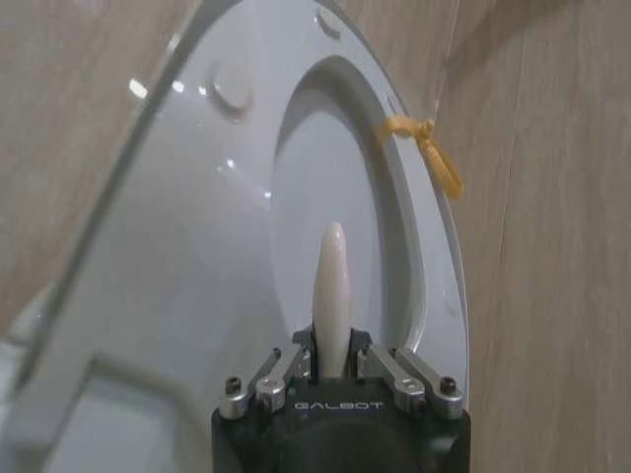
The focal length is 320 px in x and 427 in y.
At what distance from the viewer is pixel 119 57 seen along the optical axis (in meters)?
0.54

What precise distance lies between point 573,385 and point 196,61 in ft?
1.96

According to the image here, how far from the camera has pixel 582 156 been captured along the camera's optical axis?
60.6 centimetres

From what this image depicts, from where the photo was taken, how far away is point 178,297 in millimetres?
213

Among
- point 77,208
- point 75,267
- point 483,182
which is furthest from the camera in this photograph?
point 483,182

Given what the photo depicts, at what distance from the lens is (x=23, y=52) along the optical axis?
0.46 metres

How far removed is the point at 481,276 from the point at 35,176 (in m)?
0.78

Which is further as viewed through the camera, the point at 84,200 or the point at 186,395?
the point at 84,200

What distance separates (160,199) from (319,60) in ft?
0.77

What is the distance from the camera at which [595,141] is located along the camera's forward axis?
1.960ft

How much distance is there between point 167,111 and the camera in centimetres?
21.3

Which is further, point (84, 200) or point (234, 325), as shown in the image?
point (84, 200)

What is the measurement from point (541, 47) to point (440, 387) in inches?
36.41

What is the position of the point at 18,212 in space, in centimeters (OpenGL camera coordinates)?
(-41.0, 2.7, -43.8)

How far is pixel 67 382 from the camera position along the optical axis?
188 mm

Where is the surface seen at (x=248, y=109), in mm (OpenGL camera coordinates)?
(-55, 77, -257)

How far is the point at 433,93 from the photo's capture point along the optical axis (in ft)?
3.36

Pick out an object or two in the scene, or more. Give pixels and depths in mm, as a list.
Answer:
- lid (188, 218): 214 mm
